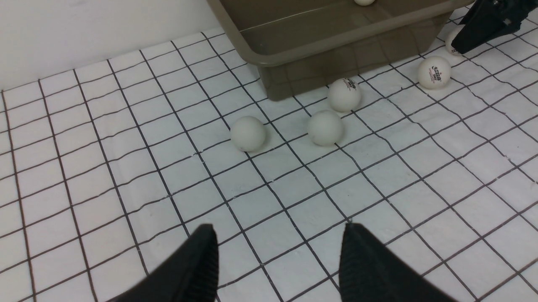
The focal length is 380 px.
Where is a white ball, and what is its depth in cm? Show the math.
Position in the image: (344, 95)
Opposite edges: (328, 95), (361, 95)
Span in the image = 361 - 328 = 33 px
True span ≈ 3.9 cm
Depth = focal length * true span / span in the image = 380 * 3.9 / 33 = 44.9 cm
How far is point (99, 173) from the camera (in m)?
0.428
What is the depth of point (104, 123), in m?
0.478
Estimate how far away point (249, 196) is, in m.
0.401
